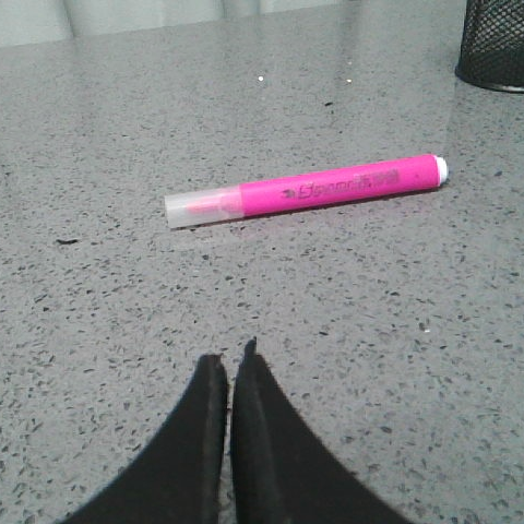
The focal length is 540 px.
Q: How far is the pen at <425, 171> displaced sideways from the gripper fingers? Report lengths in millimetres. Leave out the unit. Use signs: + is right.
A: 91
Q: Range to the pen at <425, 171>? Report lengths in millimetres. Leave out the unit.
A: 248
